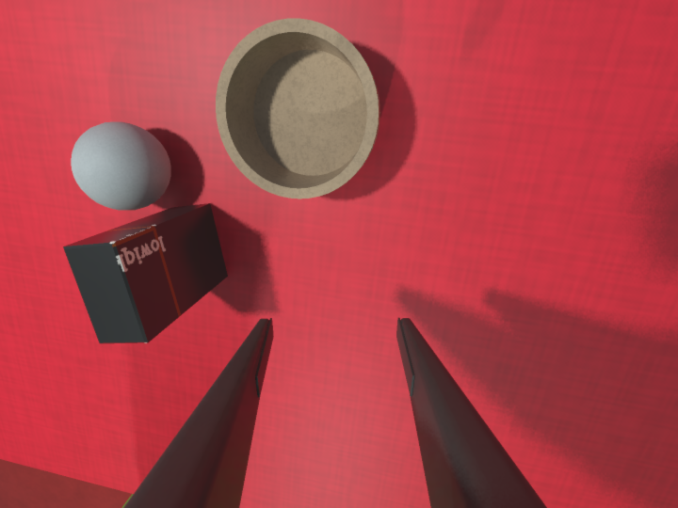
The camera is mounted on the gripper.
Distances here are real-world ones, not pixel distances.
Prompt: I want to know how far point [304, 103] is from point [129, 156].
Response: 7.7 cm

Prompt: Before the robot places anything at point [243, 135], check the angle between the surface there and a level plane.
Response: 86°

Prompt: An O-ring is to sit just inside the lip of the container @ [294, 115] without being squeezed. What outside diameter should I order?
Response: 5.6 cm

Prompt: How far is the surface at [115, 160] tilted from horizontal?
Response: 36°

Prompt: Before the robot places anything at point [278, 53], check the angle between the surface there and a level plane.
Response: 80°

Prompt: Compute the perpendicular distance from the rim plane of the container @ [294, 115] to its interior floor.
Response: 2.3 cm

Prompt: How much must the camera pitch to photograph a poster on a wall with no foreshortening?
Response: 68°

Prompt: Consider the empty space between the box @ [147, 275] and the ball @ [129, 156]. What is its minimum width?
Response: 0.4 cm

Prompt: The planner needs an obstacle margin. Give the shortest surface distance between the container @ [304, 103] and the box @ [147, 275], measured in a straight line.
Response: 3.6 cm

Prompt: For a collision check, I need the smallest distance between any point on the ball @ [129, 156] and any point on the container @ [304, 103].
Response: 3.6 cm

